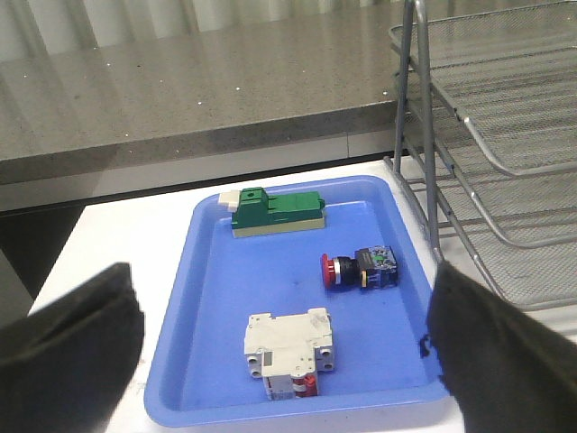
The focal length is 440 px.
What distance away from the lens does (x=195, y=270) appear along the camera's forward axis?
19.76 inches

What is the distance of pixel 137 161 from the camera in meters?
0.664

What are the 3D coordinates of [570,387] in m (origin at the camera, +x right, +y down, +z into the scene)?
(0.039, 0.027, 0.062)

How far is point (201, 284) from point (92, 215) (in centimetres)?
26.4

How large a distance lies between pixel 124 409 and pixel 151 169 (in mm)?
368

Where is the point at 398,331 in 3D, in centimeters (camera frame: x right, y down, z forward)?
(10.3, 12.7, 41.7)

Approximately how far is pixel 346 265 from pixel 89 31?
1047mm

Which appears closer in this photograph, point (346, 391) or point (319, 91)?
point (346, 391)

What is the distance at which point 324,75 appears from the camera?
76.3 cm

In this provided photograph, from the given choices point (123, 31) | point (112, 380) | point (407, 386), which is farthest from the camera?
point (123, 31)

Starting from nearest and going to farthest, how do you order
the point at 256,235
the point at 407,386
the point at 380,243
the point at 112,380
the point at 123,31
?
1. the point at 112,380
2. the point at 407,386
3. the point at 380,243
4. the point at 256,235
5. the point at 123,31

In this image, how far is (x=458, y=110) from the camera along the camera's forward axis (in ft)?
1.229

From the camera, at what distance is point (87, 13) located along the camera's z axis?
1133 millimetres

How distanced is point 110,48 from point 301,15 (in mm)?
498

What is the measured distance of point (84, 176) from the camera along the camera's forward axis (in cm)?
67.2

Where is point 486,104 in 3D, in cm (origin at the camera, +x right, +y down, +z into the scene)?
(19.8, -9.2, 44.6)

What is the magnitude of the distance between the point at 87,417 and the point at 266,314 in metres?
0.335

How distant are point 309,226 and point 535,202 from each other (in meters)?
0.270

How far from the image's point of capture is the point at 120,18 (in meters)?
1.146

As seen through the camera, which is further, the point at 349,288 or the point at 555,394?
the point at 349,288

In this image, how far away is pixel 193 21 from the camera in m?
1.159

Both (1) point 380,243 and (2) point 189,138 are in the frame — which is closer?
(1) point 380,243

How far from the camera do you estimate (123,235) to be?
61.0 cm
